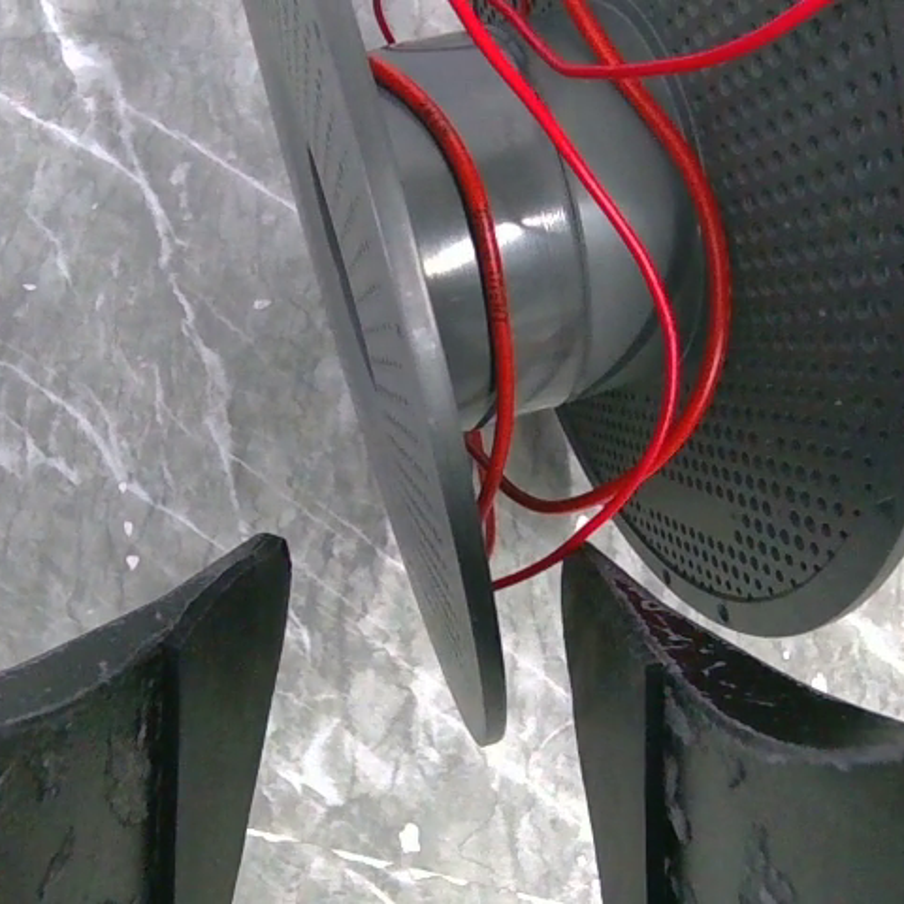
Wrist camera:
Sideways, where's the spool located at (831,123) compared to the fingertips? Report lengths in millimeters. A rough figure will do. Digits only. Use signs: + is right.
67
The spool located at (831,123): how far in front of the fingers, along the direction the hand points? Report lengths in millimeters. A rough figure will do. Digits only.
45
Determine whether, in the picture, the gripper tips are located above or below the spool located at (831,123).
below
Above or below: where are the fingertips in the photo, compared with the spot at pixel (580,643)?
above
